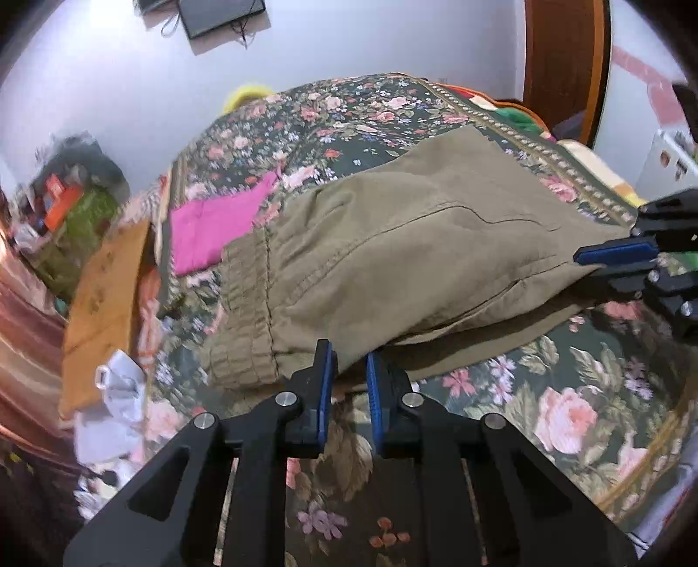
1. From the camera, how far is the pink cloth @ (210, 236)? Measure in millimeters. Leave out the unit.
403
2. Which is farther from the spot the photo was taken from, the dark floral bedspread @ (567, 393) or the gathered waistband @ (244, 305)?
gathered waistband
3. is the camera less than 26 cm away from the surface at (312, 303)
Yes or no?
Yes.
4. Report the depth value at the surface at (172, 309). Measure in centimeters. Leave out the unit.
32.7
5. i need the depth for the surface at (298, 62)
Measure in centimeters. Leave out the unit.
106.0
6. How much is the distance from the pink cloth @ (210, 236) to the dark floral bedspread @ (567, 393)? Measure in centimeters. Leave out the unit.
48.1
